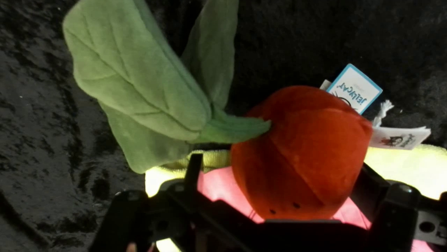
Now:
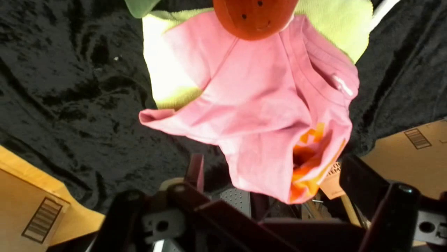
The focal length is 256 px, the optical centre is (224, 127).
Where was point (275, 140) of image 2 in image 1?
out of view
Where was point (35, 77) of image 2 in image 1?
[29, 204]
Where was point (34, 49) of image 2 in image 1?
[30, 179]
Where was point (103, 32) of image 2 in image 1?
[105, 166]
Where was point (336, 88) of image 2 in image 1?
out of view
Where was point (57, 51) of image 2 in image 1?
[55, 182]
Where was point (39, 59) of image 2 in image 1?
[35, 188]
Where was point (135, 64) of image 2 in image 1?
hidden
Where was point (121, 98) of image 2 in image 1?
hidden
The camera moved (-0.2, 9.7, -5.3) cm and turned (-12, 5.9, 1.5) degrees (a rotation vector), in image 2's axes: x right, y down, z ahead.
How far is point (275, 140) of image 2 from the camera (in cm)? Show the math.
Same point in image 1: out of view, so can't triangulate
Depth ≈ 27.8 cm
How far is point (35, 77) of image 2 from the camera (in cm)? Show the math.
Same point in image 1: (29, 204)
Lens distortion: small
Corrected for the turn = (29, 204) rotated by (12, -5.9, -1.5) degrees = (-5, 158)
Shift in y = 158 − 77 = 81 px
Pixels from centre = 158 − 127 = 31 px
Depth = (focal length × move down − pixels from centre × move ahead) ÷ shift = (256 × 9.7 − 31 × (-5.3)) ÷ 81 = (2483.2 − (-164.3)) ÷ 81 = 2647.5 ÷ 81 = 32.7 cm
